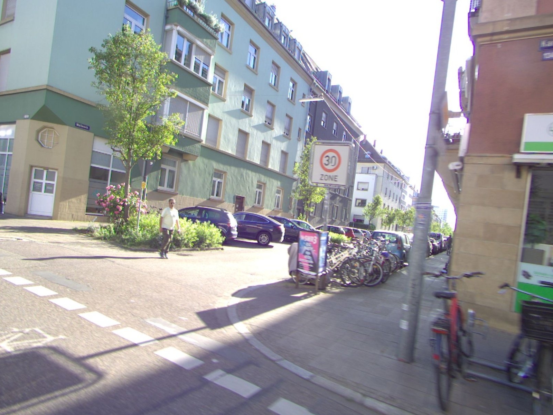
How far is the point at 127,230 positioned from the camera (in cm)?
1245

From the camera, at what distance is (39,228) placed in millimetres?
11498

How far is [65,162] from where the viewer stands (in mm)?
14378

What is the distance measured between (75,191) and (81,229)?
3.35 metres

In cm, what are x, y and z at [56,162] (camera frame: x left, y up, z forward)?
(945, 188, 1426)

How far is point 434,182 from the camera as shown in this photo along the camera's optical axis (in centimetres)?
418

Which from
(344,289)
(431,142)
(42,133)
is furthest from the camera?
(42,133)

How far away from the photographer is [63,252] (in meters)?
7.93

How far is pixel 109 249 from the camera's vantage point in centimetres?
976

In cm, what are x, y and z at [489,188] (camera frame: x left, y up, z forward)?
(-366, 31, 607)

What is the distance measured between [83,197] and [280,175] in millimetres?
18673

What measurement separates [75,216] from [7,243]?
7.42m

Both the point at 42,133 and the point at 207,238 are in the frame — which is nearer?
the point at 207,238

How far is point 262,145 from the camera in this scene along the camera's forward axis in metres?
28.5

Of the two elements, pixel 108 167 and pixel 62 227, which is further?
pixel 108 167

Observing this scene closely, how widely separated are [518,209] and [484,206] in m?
0.48

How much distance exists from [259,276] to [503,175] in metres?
5.53

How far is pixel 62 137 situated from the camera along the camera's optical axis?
46.9ft

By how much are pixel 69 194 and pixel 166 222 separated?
7.95 metres

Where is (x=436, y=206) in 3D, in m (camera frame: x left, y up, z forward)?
(-1.89, 0.00, 4.13)

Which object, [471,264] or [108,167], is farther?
[108,167]

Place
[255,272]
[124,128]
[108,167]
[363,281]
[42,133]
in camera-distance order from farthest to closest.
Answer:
1. [108,167]
2. [42,133]
3. [124,128]
4. [255,272]
5. [363,281]

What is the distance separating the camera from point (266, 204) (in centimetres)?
2957
